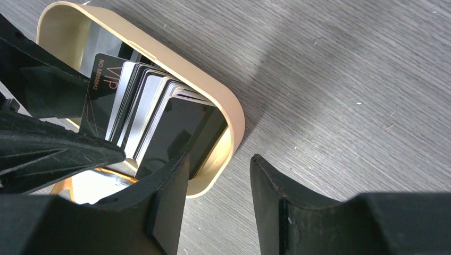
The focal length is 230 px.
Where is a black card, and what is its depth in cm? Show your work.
Position in the image: (107, 68)
Opposite edges: (87, 92), (114, 99)
Size in the image = sqrt((114 - 87)^2 + (99 - 92)^2) = 28 px
Actual size ≈ 2.1 cm
Depth = focal length * actual size / size in the image = 230 * 2.1 / 28 = 17.2 cm
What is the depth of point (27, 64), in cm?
14.9
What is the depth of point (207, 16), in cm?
17.8
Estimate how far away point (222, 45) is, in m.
0.182
